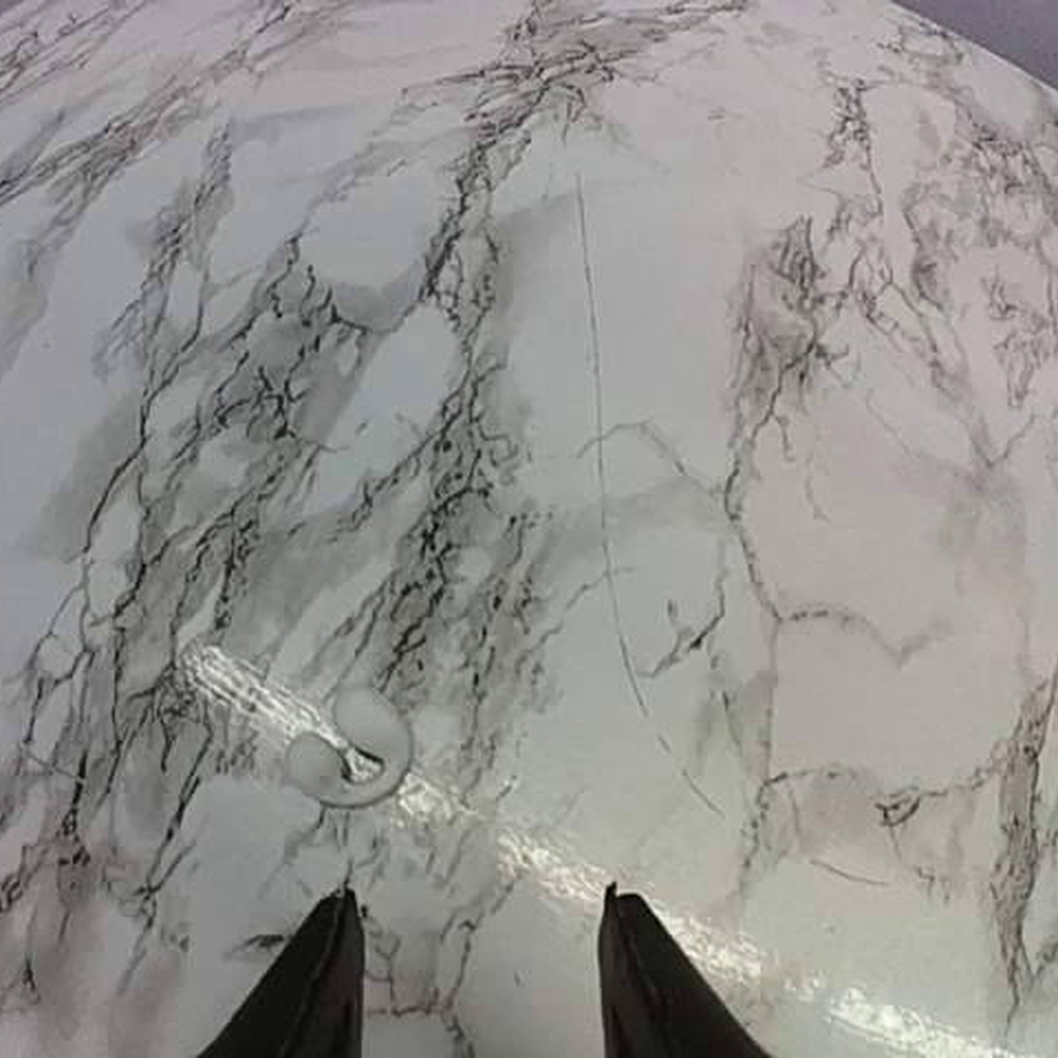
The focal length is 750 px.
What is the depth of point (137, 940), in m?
0.14
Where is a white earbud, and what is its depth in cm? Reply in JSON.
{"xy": [364, 717], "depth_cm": 16.5}
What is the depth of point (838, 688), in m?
0.17
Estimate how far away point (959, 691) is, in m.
0.17
